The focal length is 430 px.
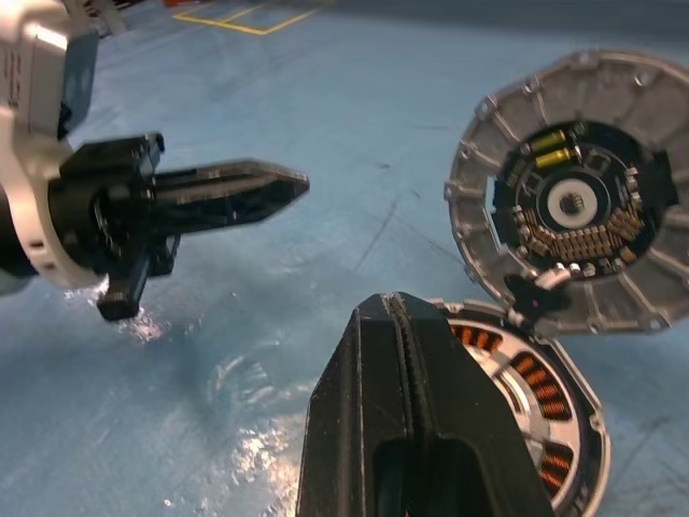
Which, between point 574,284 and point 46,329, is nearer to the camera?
point 574,284

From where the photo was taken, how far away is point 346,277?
247mm

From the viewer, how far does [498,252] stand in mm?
166

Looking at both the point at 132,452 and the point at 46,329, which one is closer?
the point at 132,452

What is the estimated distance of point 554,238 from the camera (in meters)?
0.150

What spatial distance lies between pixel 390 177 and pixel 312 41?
0.356 meters

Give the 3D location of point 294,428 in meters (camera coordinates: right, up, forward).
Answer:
(-0.019, -0.075, 0.186)

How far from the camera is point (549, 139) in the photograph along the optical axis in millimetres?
141

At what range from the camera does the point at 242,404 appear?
0.199m

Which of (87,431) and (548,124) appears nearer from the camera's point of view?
(548,124)

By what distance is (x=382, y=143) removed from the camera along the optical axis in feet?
1.127

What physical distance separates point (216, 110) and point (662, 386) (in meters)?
0.438

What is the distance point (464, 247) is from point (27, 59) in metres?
0.172

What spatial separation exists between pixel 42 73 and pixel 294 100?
0.305 metres

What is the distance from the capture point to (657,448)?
0.156 meters

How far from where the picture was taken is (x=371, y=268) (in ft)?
0.817

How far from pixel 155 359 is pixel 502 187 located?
19.1 centimetres

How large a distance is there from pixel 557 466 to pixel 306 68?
1.558 ft

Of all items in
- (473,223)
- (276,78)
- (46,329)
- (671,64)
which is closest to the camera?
(671,64)

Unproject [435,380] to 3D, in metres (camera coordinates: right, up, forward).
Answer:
(0.015, -0.019, 0.067)

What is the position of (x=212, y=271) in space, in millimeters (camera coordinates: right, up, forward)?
(-79, -9, 270)

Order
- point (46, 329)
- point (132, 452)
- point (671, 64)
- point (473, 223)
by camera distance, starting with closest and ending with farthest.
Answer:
point (671, 64) → point (473, 223) → point (132, 452) → point (46, 329)

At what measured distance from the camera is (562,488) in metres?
0.129
